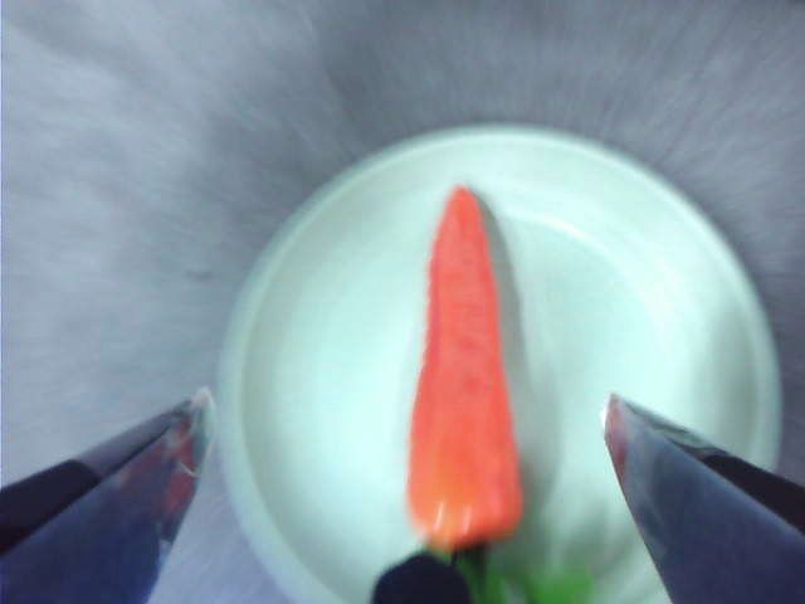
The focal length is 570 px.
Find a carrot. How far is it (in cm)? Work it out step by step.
Location: (466, 378)
Edge pixels: (433, 241), (470, 545)
Apparent size = √((470 − 433)² + (545 − 241)²) = 306 px
Actual size ≈ 11.2 cm
Distance = focal length × actual size ÷ apparent size = 570 × 11.2 ÷ 306 = 20.9 cm
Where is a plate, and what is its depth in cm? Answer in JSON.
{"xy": [326, 365], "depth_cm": 24.8}
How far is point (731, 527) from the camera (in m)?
0.086
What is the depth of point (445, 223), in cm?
22.8
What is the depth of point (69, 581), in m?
0.078
